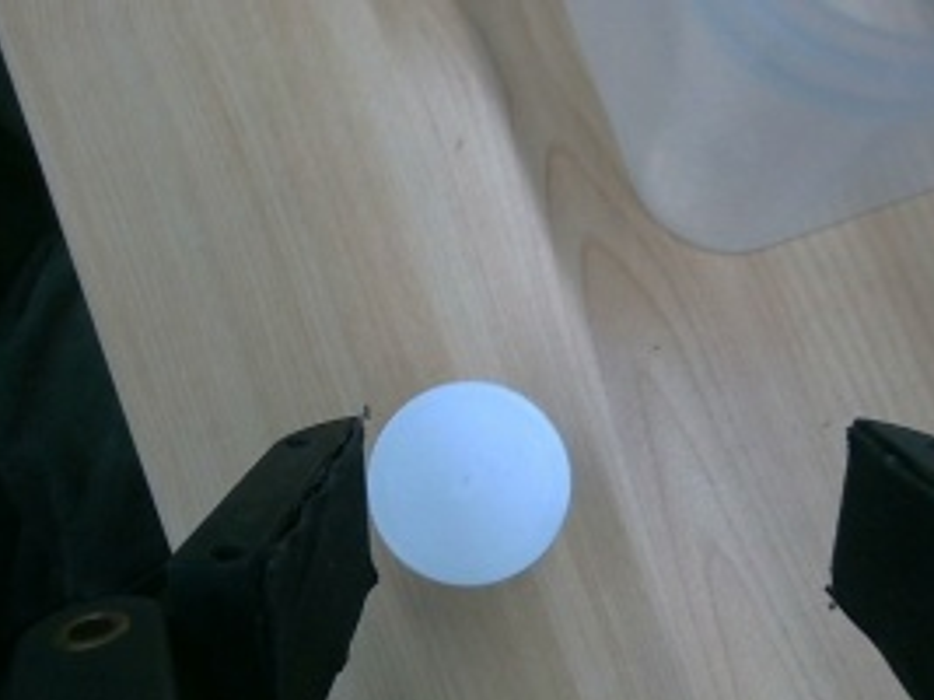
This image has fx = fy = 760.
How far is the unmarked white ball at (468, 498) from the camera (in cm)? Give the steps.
Actual size ≈ 3.9 cm
Opposite edges: (468, 383), (468, 586)
Size in pixels = 586 - 383 = 203 px
Depth = focal length * actual size / size in pixels = 760 * 3.9 / 203 = 14.6 cm
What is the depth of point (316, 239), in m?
0.207
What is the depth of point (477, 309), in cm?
20.6
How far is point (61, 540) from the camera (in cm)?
27.8
